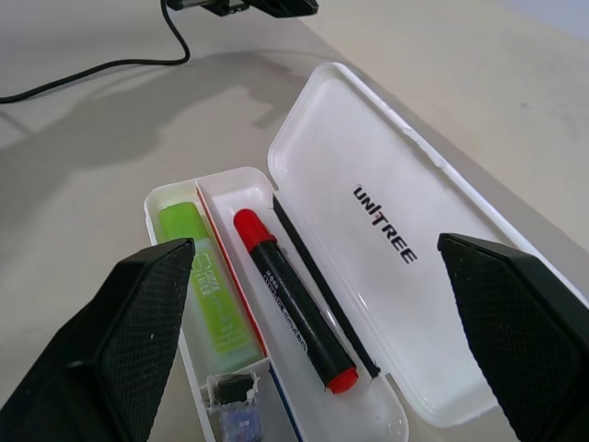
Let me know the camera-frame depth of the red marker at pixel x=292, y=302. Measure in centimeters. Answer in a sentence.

Seen from the camera, the red marker at pixel x=292, y=302 lies at a depth of 20.2 centimeters.

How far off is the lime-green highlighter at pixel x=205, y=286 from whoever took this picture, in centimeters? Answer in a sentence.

The z-distance from the camera to the lime-green highlighter at pixel x=205, y=286 is 20.4 centimeters.

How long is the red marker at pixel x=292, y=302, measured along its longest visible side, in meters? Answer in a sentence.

Lengthwise, the red marker at pixel x=292, y=302 comes in at around 0.125 meters.

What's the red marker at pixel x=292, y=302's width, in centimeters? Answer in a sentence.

The width of the red marker at pixel x=292, y=302 is 1.7 centimeters.

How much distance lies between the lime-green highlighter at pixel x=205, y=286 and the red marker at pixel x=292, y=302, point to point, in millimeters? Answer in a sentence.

The distance separating the lime-green highlighter at pixel x=205, y=286 and the red marker at pixel x=292, y=302 is roughly 49 millimeters.

